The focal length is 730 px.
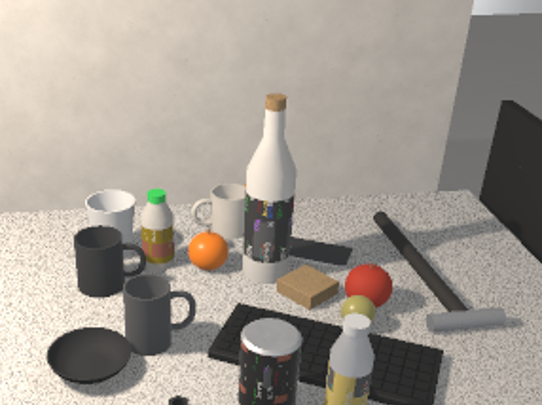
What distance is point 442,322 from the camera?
108.6cm

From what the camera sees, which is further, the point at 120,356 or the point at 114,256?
the point at 114,256

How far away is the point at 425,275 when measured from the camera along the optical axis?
1.20 metres

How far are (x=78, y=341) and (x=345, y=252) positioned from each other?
0.50 meters

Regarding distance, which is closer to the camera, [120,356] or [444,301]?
[120,356]

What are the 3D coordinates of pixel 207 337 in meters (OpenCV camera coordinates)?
(-0.091, 0.197, 1.048)

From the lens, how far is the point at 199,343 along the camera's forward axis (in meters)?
1.03

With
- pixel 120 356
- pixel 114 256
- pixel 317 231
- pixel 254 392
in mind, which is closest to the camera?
pixel 254 392

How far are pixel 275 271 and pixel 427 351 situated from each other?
0.27m

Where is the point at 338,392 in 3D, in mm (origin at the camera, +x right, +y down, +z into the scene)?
(79, 225, 865)

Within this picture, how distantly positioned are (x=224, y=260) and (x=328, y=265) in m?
0.18

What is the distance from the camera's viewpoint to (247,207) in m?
1.15

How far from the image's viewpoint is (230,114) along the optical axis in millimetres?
1531

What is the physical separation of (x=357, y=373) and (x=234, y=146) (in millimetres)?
804

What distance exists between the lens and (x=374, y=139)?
5.332 feet

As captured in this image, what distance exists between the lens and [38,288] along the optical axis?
1.13m

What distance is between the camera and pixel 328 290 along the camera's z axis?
3.765ft
